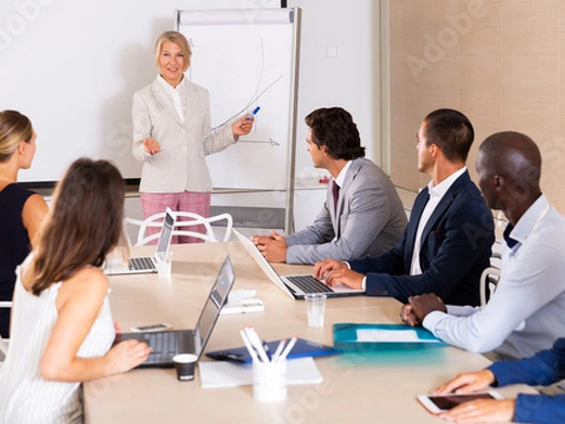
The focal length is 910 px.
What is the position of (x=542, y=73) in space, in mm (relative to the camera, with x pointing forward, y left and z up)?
(4577, -1312, 700)

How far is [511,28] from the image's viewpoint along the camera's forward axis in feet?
16.0

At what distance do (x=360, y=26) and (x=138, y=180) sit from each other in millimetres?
1985

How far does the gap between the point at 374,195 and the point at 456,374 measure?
1.61m

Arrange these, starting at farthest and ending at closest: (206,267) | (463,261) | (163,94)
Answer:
1. (163,94)
2. (206,267)
3. (463,261)

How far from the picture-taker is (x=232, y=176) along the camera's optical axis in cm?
589

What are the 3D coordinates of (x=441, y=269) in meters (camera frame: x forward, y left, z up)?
(3.03, -0.53, -0.19)

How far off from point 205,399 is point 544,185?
3.04 meters

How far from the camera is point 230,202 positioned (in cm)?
602

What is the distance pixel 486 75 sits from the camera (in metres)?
5.20

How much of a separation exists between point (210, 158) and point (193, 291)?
2.81m

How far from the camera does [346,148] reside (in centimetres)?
383

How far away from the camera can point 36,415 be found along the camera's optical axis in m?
2.14

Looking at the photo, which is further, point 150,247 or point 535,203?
point 150,247

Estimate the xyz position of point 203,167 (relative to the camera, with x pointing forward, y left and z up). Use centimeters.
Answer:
(542, 47, 26)

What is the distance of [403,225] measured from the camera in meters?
3.82

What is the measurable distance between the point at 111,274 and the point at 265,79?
2.57m

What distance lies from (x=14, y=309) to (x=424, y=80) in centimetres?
427

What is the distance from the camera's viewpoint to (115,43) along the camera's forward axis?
5.88 m

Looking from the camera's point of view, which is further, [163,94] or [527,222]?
[163,94]

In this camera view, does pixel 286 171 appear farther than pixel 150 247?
Yes

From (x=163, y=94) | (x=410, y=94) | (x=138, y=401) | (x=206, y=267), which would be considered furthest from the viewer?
(x=410, y=94)

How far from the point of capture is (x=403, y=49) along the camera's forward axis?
20.7 ft
